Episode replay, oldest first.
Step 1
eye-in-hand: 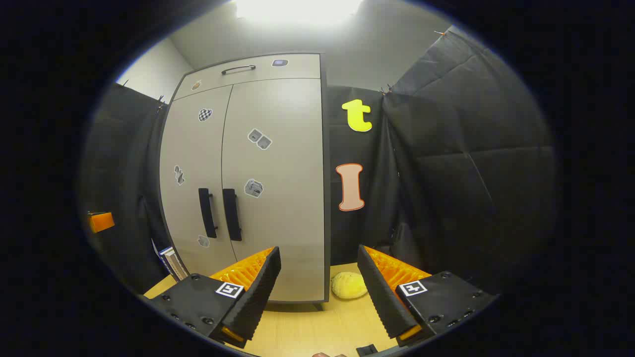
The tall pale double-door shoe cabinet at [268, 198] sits 13.7 inches from the camera.
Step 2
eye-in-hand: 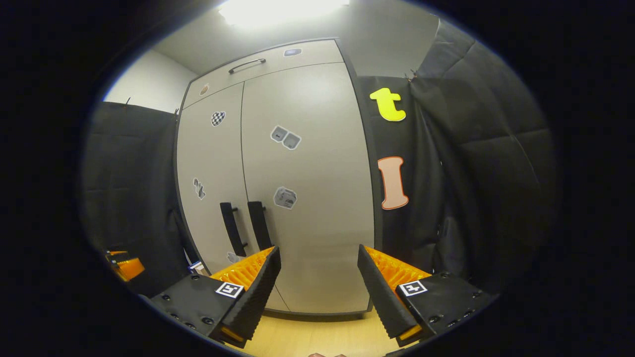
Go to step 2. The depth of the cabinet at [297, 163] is 11.2 inches.
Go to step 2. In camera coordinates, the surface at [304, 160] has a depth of 11.1 inches.
